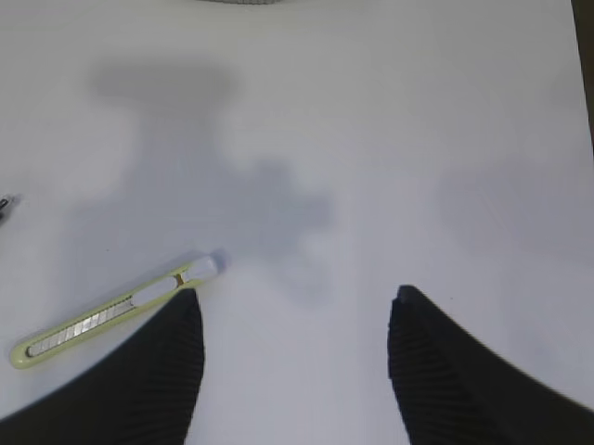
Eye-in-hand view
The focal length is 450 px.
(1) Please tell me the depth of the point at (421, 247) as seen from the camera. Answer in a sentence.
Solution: The distance from the camera to the point at (421, 247) is 30.7 centimetres.
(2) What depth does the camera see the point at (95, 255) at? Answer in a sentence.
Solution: In camera coordinates, the point at (95, 255) has a depth of 28.6 centimetres.
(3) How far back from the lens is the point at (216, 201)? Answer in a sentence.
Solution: The depth of the point at (216, 201) is 30.0 centimetres.
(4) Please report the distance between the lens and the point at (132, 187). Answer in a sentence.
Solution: The depth at the point at (132, 187) is 29.6 centimetres.
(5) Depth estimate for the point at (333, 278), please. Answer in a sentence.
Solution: The point at (333, 278) has a depth from the camera of 29.8 centimetres.
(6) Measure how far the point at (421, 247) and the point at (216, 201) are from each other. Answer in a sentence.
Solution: The distance from the point at (421, 247) to the point at (216, 201) is 14.1 centimetres.
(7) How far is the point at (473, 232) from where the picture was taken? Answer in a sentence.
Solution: The range from the camera to the point at (473, 232) is 31.3 centimetres.
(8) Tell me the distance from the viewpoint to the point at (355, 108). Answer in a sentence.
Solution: The point at (355, 108) appears at a camera distance of 32.2 centimetres.
